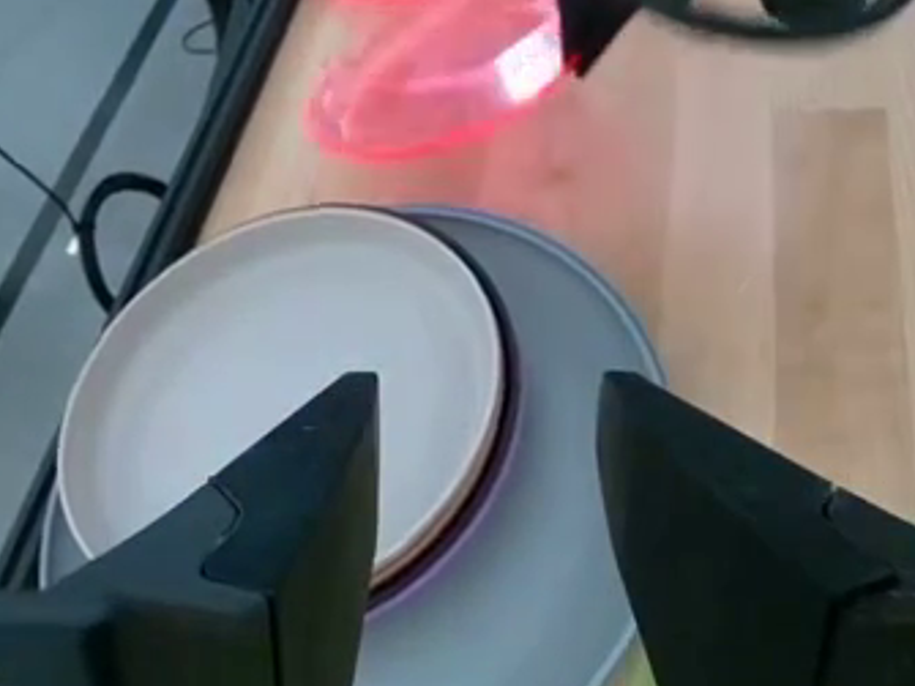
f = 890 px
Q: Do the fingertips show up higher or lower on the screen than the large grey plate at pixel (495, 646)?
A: higher
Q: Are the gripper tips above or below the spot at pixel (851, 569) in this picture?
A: above
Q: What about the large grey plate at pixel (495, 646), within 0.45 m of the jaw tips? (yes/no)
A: yes
